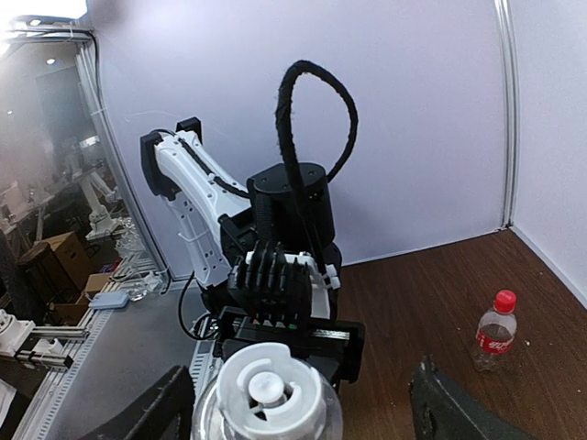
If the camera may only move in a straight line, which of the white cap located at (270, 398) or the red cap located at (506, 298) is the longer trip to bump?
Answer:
the red cap
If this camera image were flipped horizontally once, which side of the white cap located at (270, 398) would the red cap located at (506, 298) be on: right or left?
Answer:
left
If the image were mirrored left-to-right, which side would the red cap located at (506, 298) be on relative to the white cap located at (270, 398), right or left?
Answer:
left
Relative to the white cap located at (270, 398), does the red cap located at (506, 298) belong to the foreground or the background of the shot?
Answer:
the background
